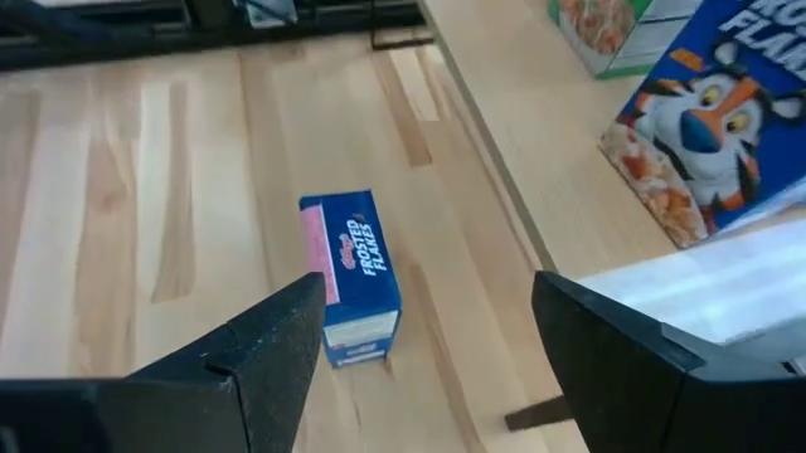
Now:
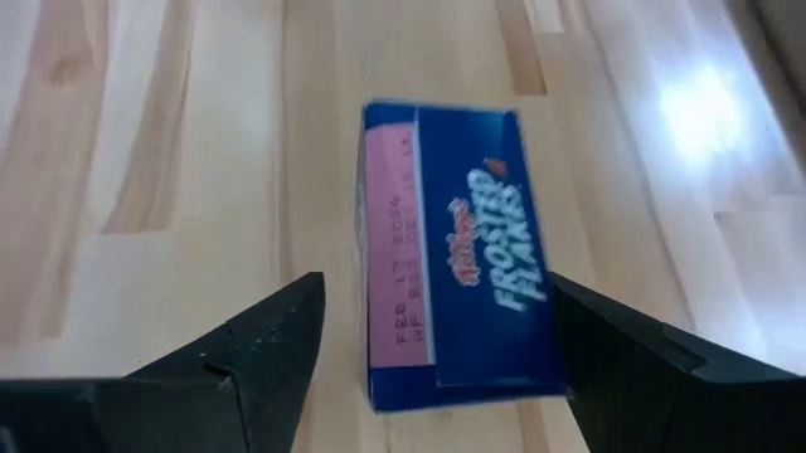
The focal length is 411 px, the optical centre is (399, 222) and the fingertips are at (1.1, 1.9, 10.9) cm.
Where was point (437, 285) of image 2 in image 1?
[337, 270]
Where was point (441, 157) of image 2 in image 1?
[333, 217]
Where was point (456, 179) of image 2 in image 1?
[341, 225]
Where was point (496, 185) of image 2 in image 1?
[359, 225]
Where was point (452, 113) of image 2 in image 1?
[337, 196]
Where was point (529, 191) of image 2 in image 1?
[379, 226]
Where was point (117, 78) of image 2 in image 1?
[145, 202]
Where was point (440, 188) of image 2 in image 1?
[334, 230]
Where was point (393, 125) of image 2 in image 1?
[311, 206]
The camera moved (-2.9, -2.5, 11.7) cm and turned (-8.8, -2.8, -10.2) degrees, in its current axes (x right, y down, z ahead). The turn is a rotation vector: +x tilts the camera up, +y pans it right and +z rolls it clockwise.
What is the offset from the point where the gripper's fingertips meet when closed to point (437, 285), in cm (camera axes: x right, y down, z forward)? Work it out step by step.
In image 1: (337, 270)
Lens distortion: small
Without the rotation = (337, 270) rotated by (8.8, 2.8, 10.2) degrees = (356, 197)
Parallax in y = 197 − 285 = -88 px
Pixels from centre = 197 − 222 = -25 px
Depth = (focal length × move down − pixels from centre × move ahead) ÷ parallax = (411 × (-2.5) − (-25) × 11.7) ÷ (-88) = (-1027.5 − (-292.5)) ÷ (-88) = -735 ÷ (-88) = 8.4 cm
Right of the camera = (x − centre x) × depth ÷ focal length = (437 − 399) × 8.4 ÷ 411 = 0.8 cm
Down from the camera = (y − centre y) × depth ÷ focal length = (285 − 222) × 8.4 ÷ 411 = 1.3 cm
From the fingertips = (right, down, depth) − fingertips = (0.8, 1.3, 8.4) − (1.1, 1.9, 10.9) = (-0.3, -0.6, -2.5) cm
Would closing now pinch that exact spot? maybe
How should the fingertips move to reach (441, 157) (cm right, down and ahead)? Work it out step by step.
In image 1: (333, 217)
Lens distortion: small
Without the rotation = (333, 217) rotated by (8.8, 2.8, 10.2) degrees = (360, 144)
Parallax in x = 360 − 441 = -81 px
Pixels from centre = 360 − 399 = -39 px
Depth = (focal length × move right − pixels from centre × move ahead) ÷ parallax = (411 × (-2.9) − (-39) × 11.7) ÷ (-81) = (-1191.9 − (-456.3)) ÷ (-81) = -735.6 ÷ (-81) = 9.1 cm
Right of the camera = (x − centre x) × depth ÷ focal length = (441 − 399) × 9.1 ÷ 411 = 0.9 cm
Down from the camera = (y − centre y) × depth ÷ focal length = (157 − 222) × 9.1 ÷ 411 = -1.4 cm
From the fingertips = (right, down, depth) − fingertips = (0.9, -1.4, 9.1) − (1.1, 1.9, 10.9) = (-0.2, -3.3, -1.8) cm
Would closing now pinch that exact spot? no
